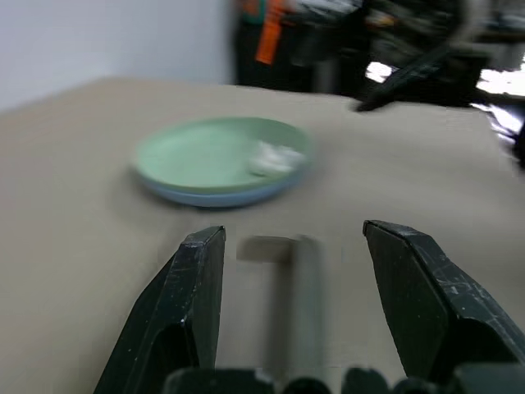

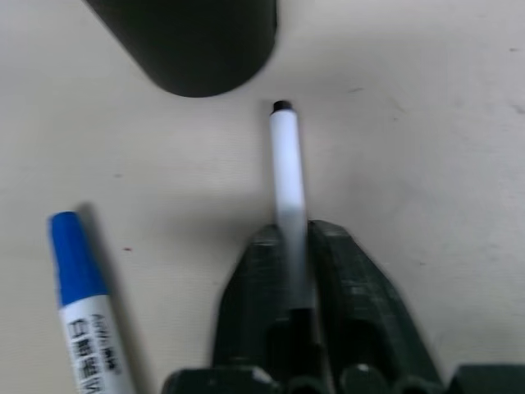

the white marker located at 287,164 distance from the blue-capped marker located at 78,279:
0.08 m
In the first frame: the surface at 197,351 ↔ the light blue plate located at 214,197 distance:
0.22 m
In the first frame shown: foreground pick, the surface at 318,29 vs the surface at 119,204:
the surface at 318,29
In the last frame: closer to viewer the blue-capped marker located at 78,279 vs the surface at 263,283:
the surface at 263,283
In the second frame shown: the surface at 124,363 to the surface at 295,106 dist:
0.11 m
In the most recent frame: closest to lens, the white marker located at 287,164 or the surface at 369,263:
the surface at 369,263
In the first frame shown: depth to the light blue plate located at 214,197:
0.28 m
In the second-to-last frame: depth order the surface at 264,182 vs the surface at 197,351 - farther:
the surface at 264,182
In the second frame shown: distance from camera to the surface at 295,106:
0.12 m
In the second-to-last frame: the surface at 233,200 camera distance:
0.28 m
